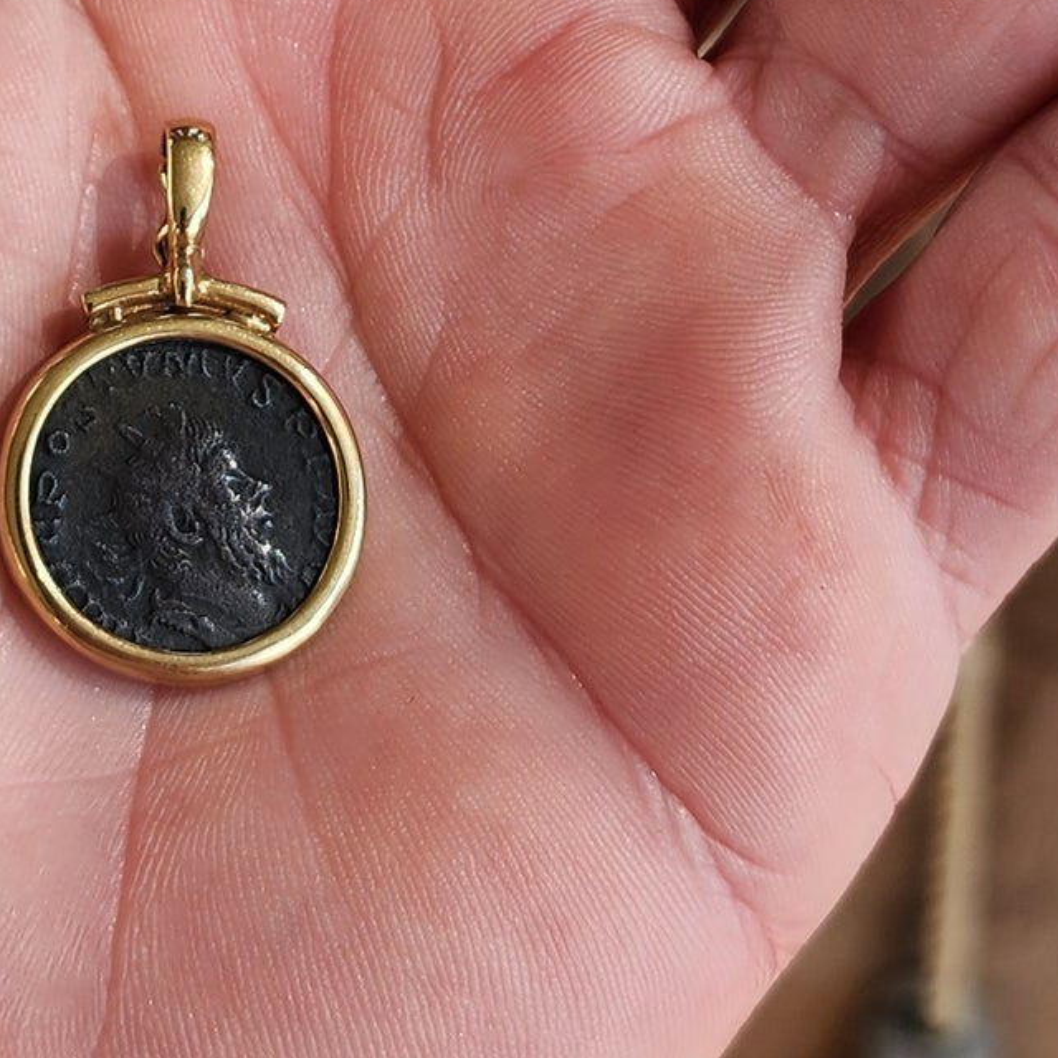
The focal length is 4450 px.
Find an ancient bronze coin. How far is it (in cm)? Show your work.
Location: (182, 470)
Edges: (172, 131), (187, 678)
Size in pixels = √((187 − 172)² + (678 − 131)²) = 547 px
Real size ≈ 2.8 cm
Distance = focal length × real size / size in pixels = 4450 × 2.8 / 547 = 22.8 cm
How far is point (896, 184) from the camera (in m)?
0.234
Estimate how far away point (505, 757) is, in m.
0.226
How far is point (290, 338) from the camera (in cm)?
23.4
